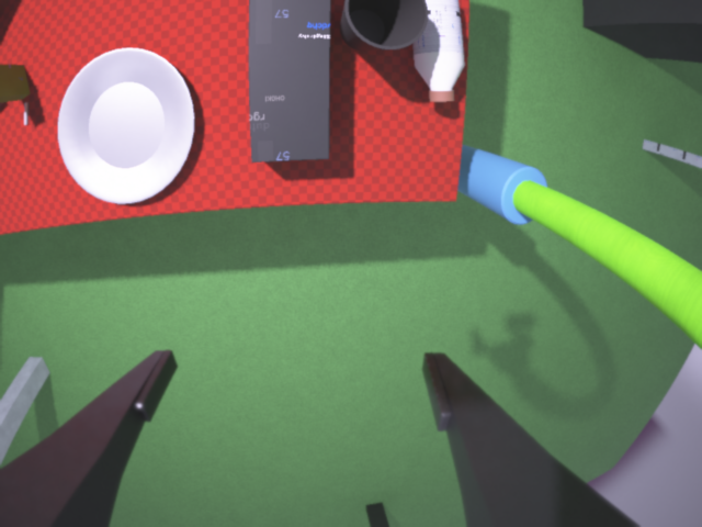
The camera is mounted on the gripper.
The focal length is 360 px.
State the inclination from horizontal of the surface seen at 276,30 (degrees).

0

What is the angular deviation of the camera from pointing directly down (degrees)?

28

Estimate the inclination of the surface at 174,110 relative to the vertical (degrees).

69

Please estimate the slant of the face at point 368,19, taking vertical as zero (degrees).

90

